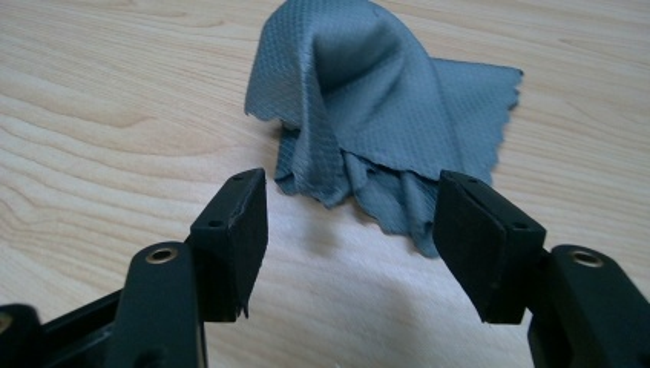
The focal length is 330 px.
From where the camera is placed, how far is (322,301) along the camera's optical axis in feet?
0.41

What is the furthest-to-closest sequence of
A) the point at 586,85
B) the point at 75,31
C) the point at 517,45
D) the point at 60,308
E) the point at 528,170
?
the point at 75,31, the point at 517,45, the point at 586,85, the point at 528,170, the point at 60,308

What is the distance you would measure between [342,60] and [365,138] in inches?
1.37

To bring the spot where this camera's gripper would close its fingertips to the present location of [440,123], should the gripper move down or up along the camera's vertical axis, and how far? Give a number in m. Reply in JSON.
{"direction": "up", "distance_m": 0.034}

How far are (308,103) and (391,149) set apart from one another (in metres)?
0.04

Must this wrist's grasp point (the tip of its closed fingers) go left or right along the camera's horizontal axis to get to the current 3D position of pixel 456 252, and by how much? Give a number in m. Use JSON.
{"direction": "right", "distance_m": 0.025}

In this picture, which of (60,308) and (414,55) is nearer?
(60,308)

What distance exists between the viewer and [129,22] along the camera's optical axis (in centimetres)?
23.9

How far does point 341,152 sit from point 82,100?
6.27 inches

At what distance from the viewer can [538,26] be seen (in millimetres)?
224

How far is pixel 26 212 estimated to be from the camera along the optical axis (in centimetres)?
14.9

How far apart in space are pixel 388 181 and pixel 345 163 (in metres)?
0.02

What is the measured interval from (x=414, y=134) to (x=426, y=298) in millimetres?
70

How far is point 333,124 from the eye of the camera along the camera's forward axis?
0.497 feet

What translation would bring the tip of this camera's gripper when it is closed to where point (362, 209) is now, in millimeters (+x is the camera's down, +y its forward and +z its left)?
(5, 33, -8)

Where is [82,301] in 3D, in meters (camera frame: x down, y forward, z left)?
(0.045, 0.126, 0.093)

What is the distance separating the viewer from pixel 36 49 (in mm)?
222

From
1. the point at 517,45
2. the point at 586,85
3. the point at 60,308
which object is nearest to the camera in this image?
the point at 60,308

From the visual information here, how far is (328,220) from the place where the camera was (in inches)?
5.65

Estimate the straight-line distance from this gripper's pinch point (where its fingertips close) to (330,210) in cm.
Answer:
3.4

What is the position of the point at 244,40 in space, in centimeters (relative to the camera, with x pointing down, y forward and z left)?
(-9.6, 22.2, 5.4)

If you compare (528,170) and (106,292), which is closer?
(106,292)

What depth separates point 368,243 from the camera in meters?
0.14

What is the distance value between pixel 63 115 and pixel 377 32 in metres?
0.18

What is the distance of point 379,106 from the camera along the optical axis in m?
0.15

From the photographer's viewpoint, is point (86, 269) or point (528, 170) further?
point (528, 170)

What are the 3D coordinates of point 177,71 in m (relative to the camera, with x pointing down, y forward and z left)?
(-0.069, 0.205, 0.091)
